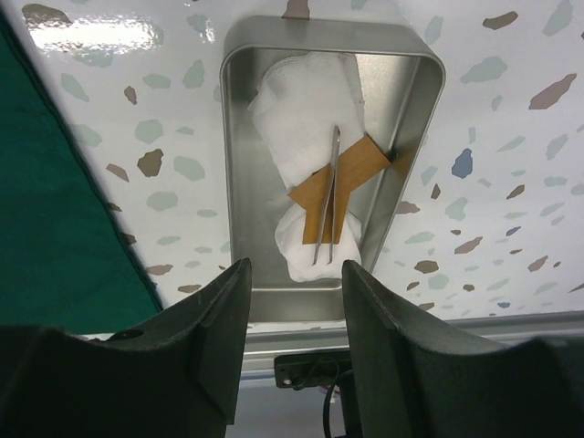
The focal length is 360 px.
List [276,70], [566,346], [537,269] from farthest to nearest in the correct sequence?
[537,269] > [276,70] > [566,346]

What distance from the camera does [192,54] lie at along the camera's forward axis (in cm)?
15.3

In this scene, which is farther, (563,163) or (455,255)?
(455,255)

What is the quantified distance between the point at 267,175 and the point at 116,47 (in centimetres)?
9.3

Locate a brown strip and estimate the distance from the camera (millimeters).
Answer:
(356, 164), 194 millimeters

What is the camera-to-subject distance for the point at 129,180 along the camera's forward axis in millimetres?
198

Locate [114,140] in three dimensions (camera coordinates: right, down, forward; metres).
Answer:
(-0.093, -0.043, 0.180)

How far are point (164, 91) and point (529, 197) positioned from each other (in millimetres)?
227

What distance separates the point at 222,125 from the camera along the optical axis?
7.03 inches

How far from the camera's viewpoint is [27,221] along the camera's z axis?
21.0cm

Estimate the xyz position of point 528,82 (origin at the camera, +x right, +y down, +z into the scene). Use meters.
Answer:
(0.112, -0.069, 0.173)

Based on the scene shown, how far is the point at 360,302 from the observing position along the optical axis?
106 millimetres

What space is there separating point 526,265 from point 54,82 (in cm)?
33.5

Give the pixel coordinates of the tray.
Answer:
(235, 182)

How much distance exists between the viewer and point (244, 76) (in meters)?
0.160

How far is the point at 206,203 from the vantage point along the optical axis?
21.5 centimetres

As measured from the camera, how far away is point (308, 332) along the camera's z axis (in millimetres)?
354

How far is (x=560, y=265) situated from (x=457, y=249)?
103 millimetres

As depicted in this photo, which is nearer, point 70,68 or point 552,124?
point 70,68
